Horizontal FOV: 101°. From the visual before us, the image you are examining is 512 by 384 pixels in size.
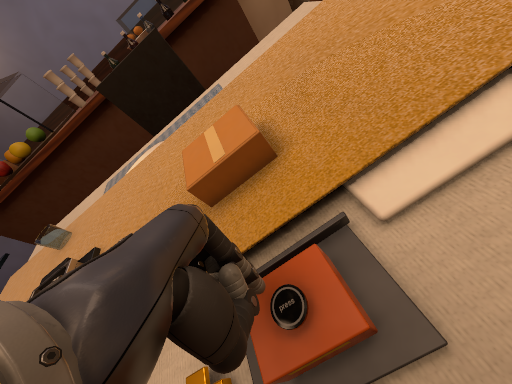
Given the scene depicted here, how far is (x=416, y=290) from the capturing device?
195 mm

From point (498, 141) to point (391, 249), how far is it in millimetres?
150

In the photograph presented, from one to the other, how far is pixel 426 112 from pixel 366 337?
255mm

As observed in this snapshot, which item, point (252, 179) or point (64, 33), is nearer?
point (252, 179)

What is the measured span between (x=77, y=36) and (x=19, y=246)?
9.788 feet

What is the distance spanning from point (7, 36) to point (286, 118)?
3.55 meters

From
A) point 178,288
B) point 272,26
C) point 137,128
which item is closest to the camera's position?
point 178,288

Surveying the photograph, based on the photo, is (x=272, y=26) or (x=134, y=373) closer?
(x=134, y=373)

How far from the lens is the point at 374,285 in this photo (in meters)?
0.21

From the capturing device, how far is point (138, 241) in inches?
3.58

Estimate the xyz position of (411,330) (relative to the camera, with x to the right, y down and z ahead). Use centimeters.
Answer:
(13.2, 11.7, 17.7)

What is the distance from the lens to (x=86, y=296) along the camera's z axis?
6.1 cm

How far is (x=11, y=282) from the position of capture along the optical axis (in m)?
0.81

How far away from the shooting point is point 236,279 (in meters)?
0.14

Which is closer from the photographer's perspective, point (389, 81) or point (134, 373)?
point (134, 373)

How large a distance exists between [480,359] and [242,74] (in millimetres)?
720

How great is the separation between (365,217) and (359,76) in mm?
245

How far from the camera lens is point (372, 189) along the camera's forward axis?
0.829 ft

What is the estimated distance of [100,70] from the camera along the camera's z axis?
8.318 feet

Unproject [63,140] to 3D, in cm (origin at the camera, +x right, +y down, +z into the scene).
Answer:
(-142.1, -38.0, 154.5)

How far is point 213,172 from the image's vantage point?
332 mm

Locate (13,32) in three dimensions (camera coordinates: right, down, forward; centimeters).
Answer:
(-254.0, -167.1, 219.3)

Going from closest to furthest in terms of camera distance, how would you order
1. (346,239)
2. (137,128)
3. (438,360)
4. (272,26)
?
1. (438,360)
2. (346,239)
3. (137,128)
4. (272,26)
